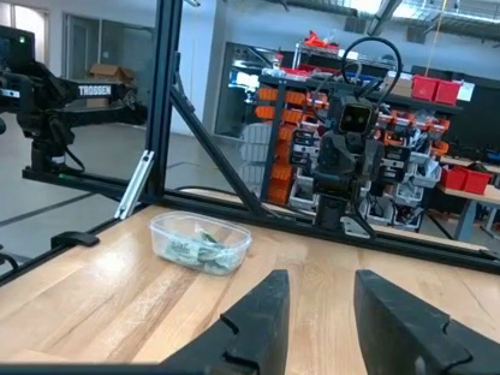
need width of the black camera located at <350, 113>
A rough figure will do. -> 52 millimeters
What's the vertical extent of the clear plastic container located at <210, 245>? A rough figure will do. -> 36 millimeters
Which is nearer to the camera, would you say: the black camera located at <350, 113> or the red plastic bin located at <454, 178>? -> the black camera
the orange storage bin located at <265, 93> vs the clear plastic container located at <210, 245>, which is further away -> the orange storage bin
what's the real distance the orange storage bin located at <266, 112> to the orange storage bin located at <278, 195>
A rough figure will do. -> 580 millimeters
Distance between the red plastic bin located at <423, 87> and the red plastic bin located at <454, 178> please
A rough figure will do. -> 542 millimeters
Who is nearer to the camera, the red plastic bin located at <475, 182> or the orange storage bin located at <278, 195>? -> the red plastic bin
